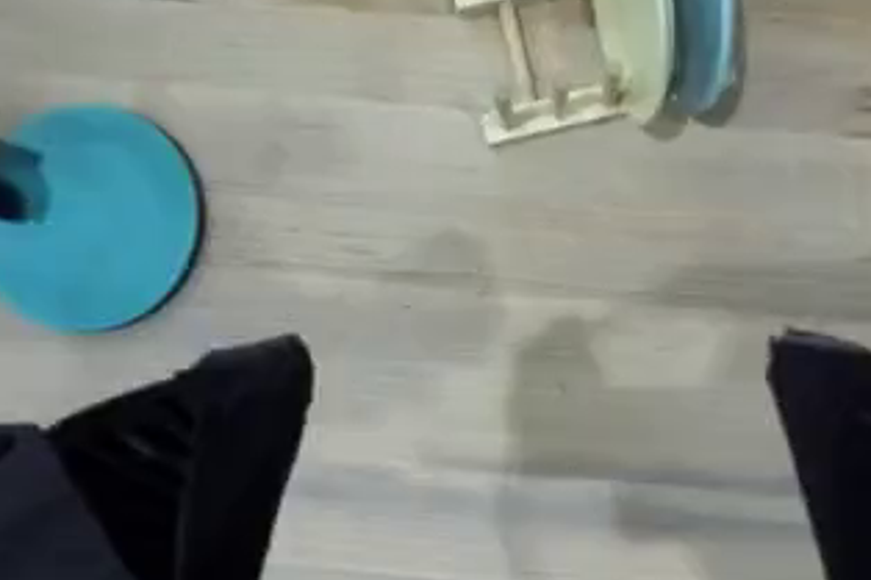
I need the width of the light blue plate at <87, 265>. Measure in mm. 93 millimetres
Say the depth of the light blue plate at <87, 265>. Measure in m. 0.512 metres
